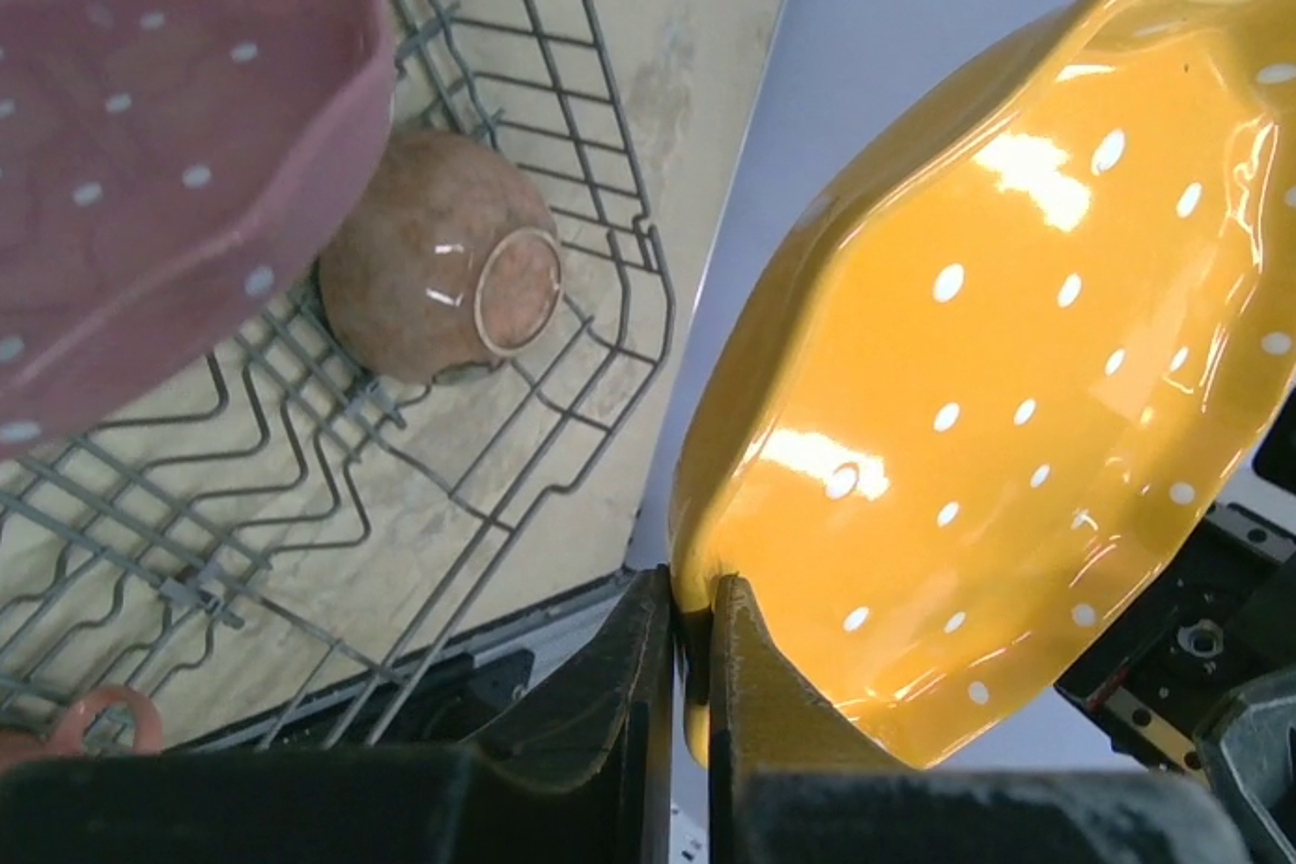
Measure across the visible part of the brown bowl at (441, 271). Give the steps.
Physical size ≈ 12.0 cm
Opposite edges: (384, 374), (511, 163)
Size in pixels = √((511 − 384)² + (374 − 163)²) = 246 px
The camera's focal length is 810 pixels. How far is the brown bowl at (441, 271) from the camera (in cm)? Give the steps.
Depth = focal length × physical size ÷ size in pixels = 810 × 12.0 ÷ 246 = 39.5 cm
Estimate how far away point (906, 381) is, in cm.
15.3
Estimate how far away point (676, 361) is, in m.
0.756
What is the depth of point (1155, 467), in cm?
22.3
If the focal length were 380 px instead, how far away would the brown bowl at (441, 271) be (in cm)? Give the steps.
Depth = focal length × physical size ÷ size in pixels = 380 × 12.0 ÷ 246 = 18.5 cm
